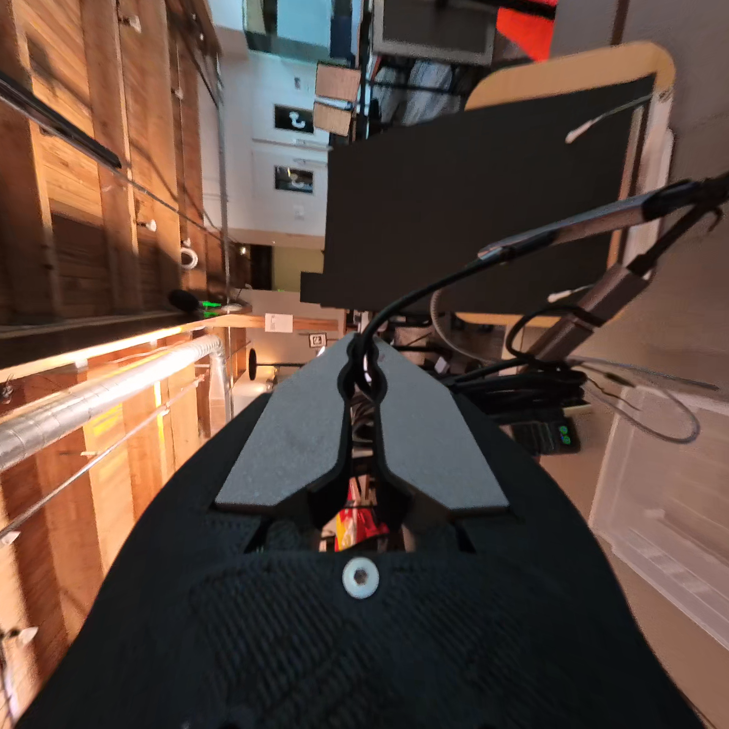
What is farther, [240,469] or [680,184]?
[680,184]

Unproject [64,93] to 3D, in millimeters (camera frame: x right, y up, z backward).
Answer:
(-2727, 2461, -2783)

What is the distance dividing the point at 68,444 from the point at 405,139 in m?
3.504

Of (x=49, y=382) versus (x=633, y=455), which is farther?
(x=49, y=382)

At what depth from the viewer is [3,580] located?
91.48 inches

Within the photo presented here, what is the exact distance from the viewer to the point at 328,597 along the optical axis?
4.8 centimetres

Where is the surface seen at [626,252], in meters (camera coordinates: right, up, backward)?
(0.330, 0.141, -0.384)

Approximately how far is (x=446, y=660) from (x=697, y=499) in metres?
0.548

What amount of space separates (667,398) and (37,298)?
3531mm

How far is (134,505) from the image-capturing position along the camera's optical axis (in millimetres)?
4046

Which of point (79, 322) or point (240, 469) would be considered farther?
point (79, 322)

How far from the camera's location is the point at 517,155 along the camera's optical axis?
42.3 centimetres

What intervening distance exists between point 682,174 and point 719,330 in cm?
21.5

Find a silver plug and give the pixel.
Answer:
(552, 232)

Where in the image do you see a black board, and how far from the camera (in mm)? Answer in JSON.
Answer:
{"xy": [473, 205], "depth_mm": 452}

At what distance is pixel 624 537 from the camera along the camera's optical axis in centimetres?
40.1

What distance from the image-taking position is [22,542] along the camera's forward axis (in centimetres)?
248.6

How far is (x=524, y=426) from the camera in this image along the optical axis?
1.962ft

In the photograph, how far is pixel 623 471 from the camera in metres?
0.401

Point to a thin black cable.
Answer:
[411,299]
